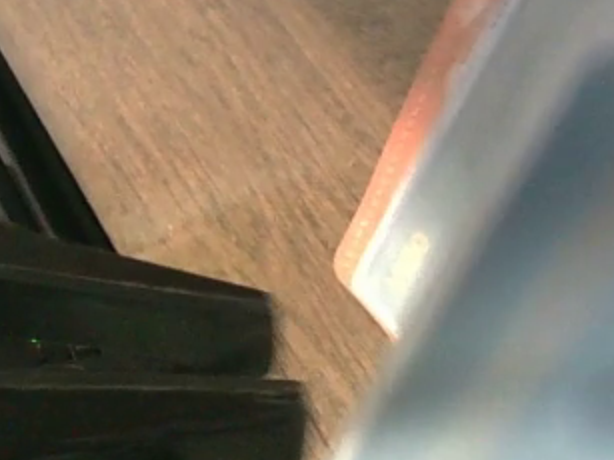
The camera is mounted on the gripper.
Between the spot at <131, 225> and the spot at <269, 263>, which is further from where the shot was taken? the spot at <131, 225>
Between the spot at <205, 101> and the spot at <5, 179>, which is further from where the shot was taken? the spot at <5, 179>
Between the spot at <285, 195> and the spot at <137, 123>, which is further from where the shot was taken? the spot at <137, 123>
Quick check: how far is the spot at <269, 263> from the spot at <205, 101> in cm? roughly 5.1 cm
